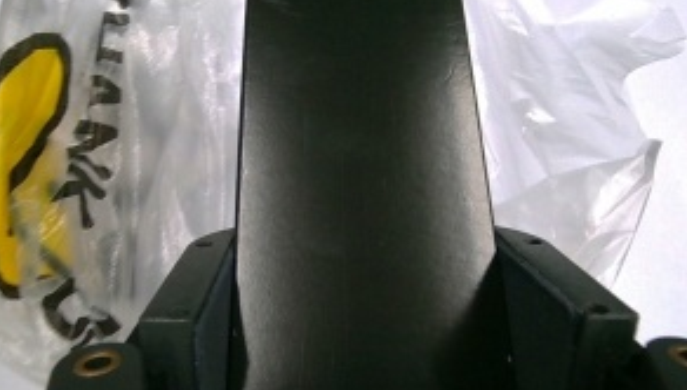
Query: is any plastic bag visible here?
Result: Yes, clear plastic
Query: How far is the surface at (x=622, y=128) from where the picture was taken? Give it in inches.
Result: 9.2 inches.
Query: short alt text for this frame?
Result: Wrist-cam view of gripper and plastic bag
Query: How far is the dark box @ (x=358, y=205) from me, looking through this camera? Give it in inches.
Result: 3.7 inches.
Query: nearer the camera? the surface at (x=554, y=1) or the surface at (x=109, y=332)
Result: The surface at (x=109, y=332).
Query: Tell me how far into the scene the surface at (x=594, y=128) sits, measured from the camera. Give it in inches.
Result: 9.3 inches.
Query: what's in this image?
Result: A plain black flat-faced object sits between two dark gripper fingers, with crumpled clear plastic carrying yellow and black print behind it on a white surface.
